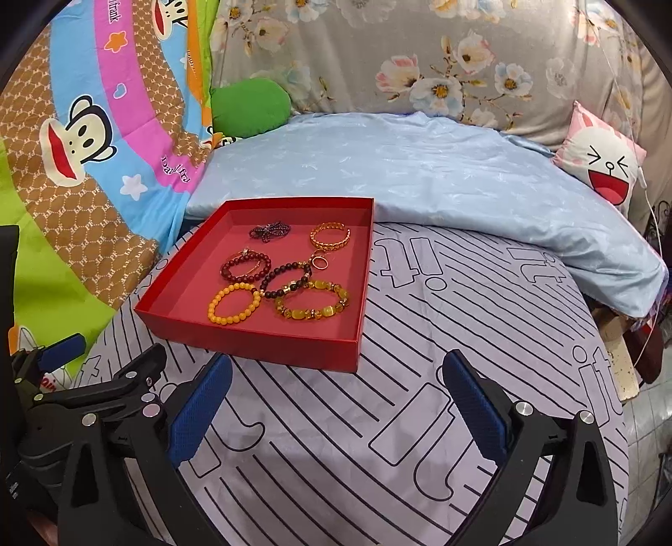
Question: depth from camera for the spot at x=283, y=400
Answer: Close to 20.0 cm.

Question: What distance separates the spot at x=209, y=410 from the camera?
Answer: 7.9 cm.

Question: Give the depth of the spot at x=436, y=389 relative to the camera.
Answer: Roughly 19.8 cm from the viewpoint.

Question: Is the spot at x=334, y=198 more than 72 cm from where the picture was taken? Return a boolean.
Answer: false

